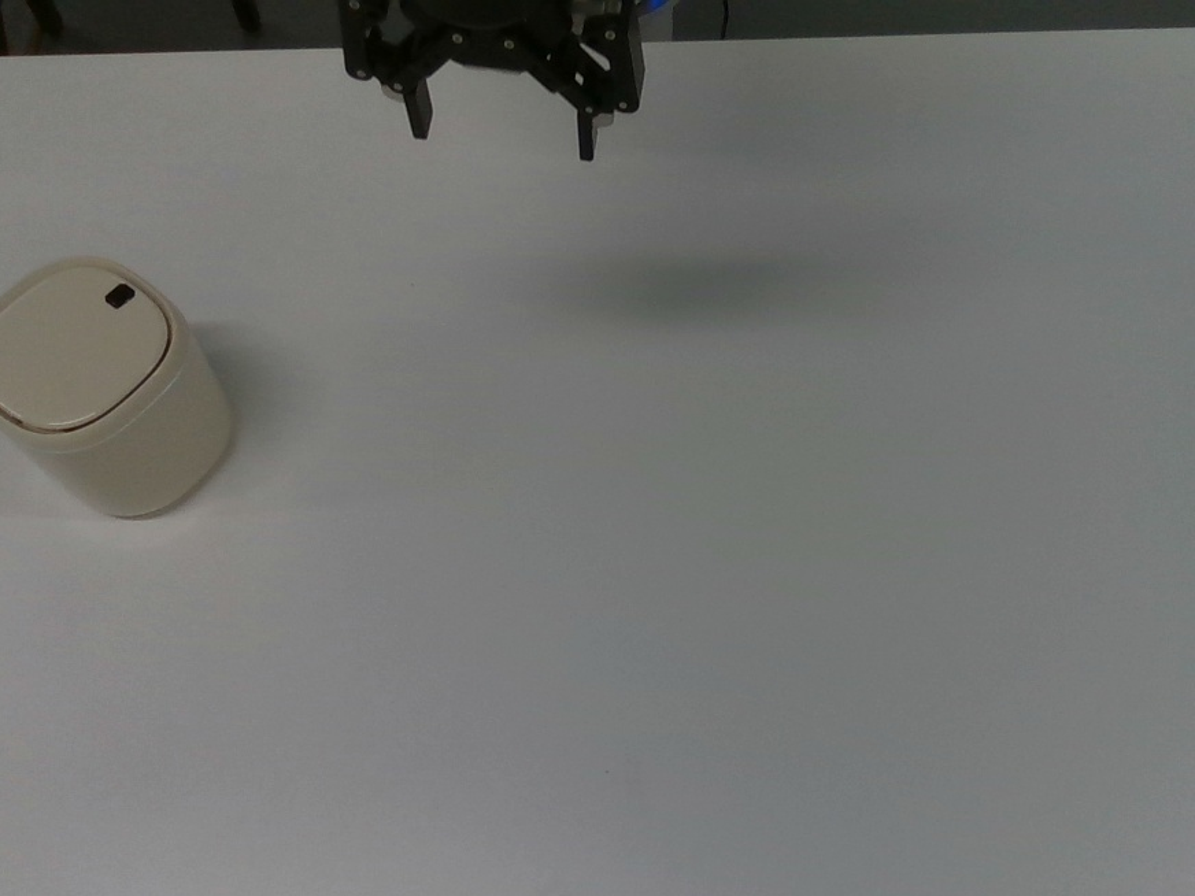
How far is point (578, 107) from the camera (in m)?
0.637
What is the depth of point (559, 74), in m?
0.614
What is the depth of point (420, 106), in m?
0.662
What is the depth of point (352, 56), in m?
0.623
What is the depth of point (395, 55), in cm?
63.7
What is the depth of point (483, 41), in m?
0.603
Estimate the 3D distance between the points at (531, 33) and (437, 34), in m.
0.046
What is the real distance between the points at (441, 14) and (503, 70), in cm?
6.6
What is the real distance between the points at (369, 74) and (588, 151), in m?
0.120
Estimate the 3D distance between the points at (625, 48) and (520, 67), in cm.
5.4
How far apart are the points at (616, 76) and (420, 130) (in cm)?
12.6
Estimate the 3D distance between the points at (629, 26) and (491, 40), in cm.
6.9
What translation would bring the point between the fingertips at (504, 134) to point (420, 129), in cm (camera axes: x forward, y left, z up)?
-1.1, 4.5, 0.0
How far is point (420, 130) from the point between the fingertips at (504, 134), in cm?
4.6
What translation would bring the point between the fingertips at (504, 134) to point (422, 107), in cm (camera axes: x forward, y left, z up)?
-1.5, 4.3, 1.0
